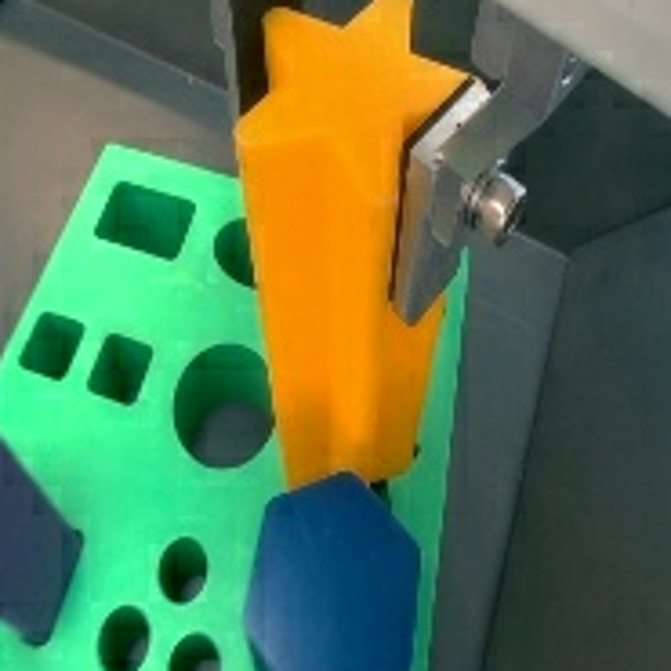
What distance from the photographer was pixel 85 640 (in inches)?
9.30

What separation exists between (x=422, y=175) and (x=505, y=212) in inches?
0.68

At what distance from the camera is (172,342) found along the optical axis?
29.4 cm

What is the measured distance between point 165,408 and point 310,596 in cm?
15.2

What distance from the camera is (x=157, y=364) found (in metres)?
0.288

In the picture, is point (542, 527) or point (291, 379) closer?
point (291, 379)

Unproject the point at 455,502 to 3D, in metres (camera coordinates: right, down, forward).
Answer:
(0.067, 0.070, 0.324)

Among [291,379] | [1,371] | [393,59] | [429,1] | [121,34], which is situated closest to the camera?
[393,59]

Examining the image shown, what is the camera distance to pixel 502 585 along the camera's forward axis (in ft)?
0.990

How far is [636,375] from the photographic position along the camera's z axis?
0.303m

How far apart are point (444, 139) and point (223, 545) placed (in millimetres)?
189

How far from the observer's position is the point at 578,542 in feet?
0.920

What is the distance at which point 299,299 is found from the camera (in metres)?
0.155

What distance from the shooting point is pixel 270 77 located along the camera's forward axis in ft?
0.483

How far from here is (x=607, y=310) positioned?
0.343 meters

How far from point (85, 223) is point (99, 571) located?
5.93 inches

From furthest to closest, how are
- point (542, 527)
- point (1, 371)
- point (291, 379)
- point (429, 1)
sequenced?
point (429, 1) > point (542, 527) > point (1, 371) > point (291, 379)

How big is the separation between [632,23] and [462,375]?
0.971 ft

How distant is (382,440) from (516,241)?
0.244 m

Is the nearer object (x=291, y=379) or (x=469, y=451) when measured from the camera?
(x=291, y=379)

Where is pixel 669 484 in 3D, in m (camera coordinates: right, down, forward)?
(0.150, 0.050, 0.261)

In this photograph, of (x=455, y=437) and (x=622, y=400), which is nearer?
(x=622, y=400)

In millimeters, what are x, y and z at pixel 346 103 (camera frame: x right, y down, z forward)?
(2, -39, 126)
